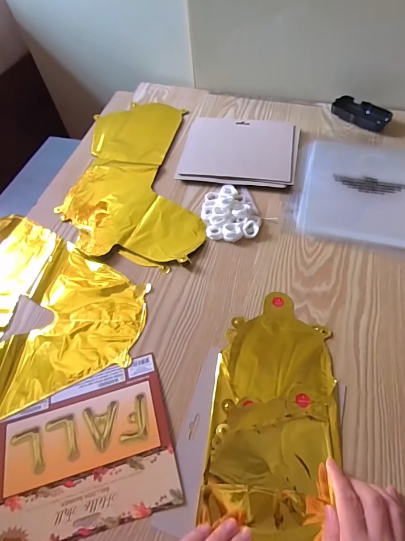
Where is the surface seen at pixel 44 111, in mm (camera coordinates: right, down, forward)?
(-540, -540, 1126)

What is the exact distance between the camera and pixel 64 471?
355 mm

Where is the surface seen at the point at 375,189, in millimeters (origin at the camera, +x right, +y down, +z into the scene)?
(289, -135, 553)

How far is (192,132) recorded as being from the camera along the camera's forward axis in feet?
2.186

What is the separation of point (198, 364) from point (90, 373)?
13.6 centimetres

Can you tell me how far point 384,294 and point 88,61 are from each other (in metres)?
1.007

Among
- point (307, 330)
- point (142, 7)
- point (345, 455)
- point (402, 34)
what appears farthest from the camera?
point (142, 7)

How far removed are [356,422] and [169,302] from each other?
0.267 meters

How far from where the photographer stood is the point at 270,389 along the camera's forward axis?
0.387 metres

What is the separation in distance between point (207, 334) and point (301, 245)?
0.202 metres

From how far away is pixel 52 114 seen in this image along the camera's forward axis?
1.149 m

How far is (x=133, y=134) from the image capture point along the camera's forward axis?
26.82 inches

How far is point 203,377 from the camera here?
40.2 cm

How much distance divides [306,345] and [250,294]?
0.099 metres

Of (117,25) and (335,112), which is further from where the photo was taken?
(117,25)

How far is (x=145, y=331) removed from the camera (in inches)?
17.38

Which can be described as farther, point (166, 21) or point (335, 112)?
point (166, 21)

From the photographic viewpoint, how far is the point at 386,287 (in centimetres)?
45.4

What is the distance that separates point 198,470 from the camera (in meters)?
0.345

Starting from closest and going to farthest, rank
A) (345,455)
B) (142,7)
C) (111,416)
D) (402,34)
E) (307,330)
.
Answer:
1. (345,455)
2. (111,416)
3. (307,330)
4. (402,34)
5. (142,7)

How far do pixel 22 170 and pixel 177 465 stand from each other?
0.622 m

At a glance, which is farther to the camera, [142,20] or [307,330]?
[142,20]

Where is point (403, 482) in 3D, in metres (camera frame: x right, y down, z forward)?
(0.201, 0.213, 0.331)
